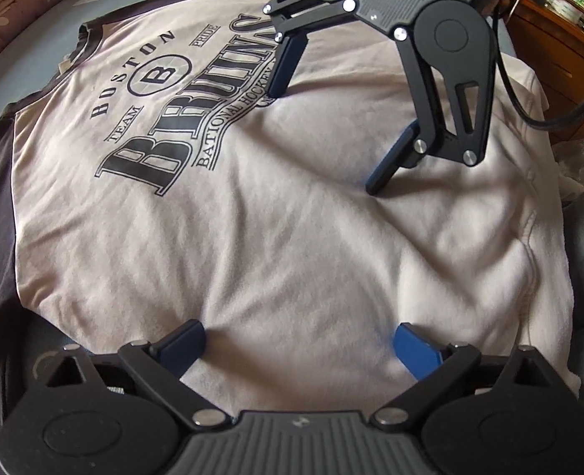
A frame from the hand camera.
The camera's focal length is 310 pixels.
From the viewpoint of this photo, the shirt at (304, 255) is 16.4 cm away.
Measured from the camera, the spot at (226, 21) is 26.7 cm away.
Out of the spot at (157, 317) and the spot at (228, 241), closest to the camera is the spot at (157, 317).
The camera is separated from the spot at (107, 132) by 20.9 cm.
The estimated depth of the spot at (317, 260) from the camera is 16.3 cm.
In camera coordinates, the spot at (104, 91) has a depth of 23.2 cm.
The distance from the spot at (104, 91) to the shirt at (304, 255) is 24.7 cm.
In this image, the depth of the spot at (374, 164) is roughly 18.5 cm.
